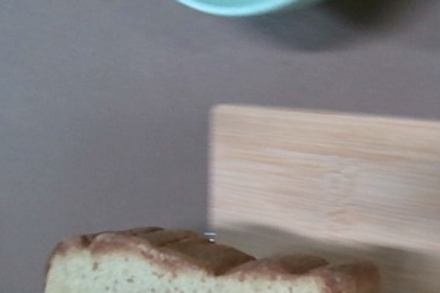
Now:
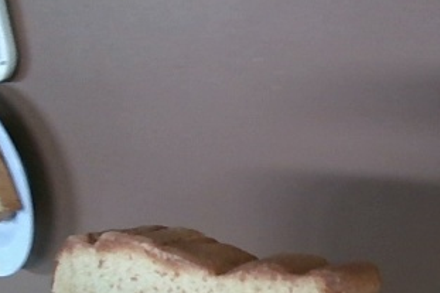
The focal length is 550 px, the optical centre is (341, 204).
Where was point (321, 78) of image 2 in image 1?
[5, 51]
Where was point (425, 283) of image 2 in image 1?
hidden
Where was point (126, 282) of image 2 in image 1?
moved
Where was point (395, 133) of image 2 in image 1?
[61, 111]
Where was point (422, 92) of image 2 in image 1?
[77, 64]
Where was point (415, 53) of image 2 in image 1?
[71, 20]
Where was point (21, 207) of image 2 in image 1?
out of view
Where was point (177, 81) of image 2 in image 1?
out of view
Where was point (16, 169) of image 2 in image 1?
out of view
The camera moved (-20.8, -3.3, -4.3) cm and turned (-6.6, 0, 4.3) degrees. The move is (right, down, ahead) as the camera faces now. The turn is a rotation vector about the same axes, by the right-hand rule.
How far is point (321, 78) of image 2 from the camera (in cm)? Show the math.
In image 1: (5, 51)
Lens distortion: small
Corrected for the turn = (5, 51) rotated by (6.6, 0, -4.3) degrees = (-21, 7)
Parallax in x = -21 − 321 = -342 px
Pixels from centre = -21 − 341 = -362 px
Depth = (focal length × move right − pixels from centre × move ahead) / parallax = (550 × (-20.8) − (-362) × (-4.3)) / (-342) = (-11440 − 1556.6) / (-342) = -12996.6 / (-342) = 38.0 cm
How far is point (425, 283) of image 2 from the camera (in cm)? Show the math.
In image 1: hidden, so can't triangulate
Depth ≈ 37.9 cm
